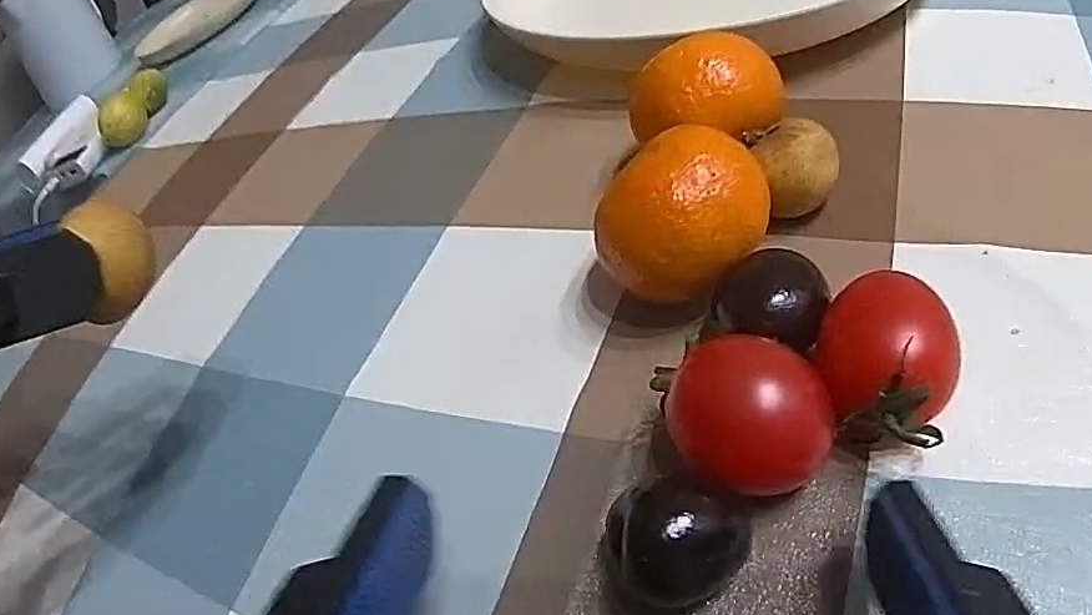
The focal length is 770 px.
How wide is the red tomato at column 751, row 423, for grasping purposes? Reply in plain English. The red tomato at column 751, row 423: about 3.1 centimeters.
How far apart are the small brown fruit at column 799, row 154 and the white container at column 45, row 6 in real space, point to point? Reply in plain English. Just about 113.6 centimeters.
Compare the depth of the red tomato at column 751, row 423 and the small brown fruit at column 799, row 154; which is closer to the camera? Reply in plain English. I'd say the red tomato.
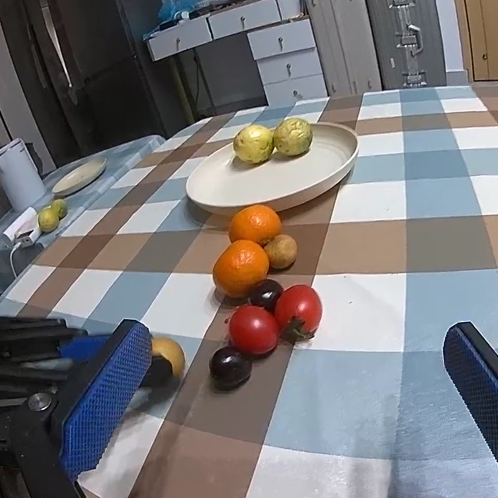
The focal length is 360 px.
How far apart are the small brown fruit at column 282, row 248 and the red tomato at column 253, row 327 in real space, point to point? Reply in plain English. Just about 7.9 centimeters.
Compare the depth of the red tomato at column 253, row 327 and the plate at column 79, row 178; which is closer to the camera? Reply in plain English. I'd say the red tomato.
